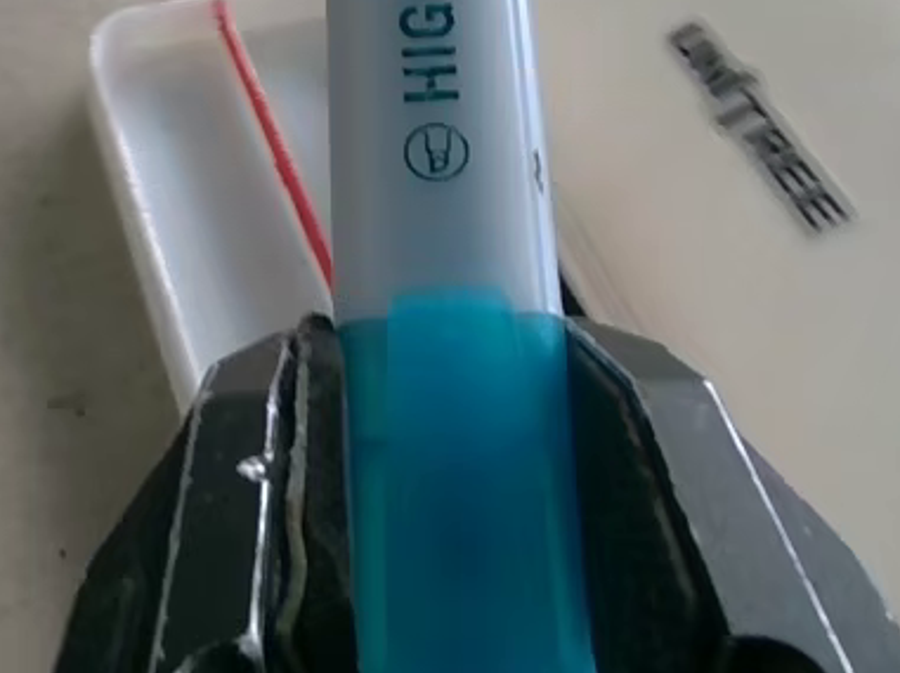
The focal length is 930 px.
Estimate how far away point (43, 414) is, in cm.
19.3
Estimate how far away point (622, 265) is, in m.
0.21
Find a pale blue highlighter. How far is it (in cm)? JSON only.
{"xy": [473, 629], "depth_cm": 8.0}
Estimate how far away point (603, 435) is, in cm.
7.8
